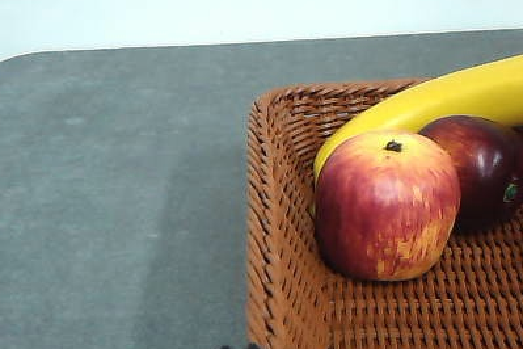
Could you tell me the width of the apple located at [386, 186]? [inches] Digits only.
2.7
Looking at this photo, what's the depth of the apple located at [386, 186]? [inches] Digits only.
10.7
